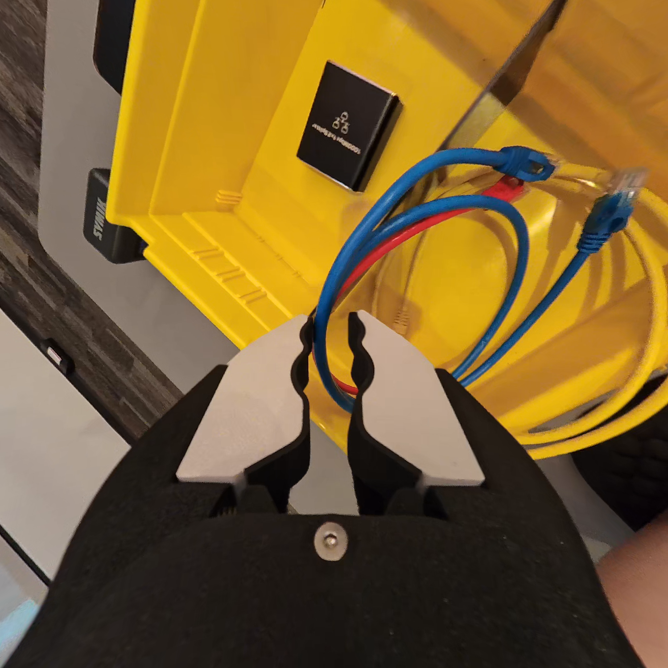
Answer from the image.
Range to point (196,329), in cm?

35.4 centimeters

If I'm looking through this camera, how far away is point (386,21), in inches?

6.9 inches

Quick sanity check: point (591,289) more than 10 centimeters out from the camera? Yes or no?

yes

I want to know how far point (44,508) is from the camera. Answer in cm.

177.5 centimeters

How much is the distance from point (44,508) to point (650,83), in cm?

275.6 centimeters

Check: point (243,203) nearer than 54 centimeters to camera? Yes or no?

yes

